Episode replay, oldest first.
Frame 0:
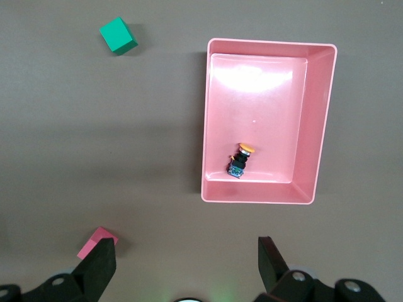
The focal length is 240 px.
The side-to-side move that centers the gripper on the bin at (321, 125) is twenty-five centimetres right.
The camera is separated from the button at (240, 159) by fifty-seven centimetres.
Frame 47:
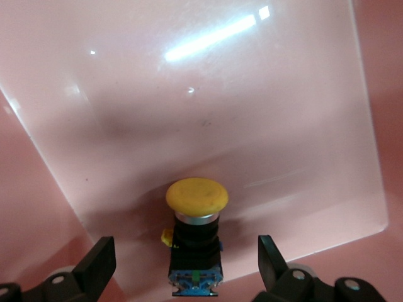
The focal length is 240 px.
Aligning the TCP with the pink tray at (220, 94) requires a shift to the right.
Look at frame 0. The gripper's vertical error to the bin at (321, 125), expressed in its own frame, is seven centimetres up.
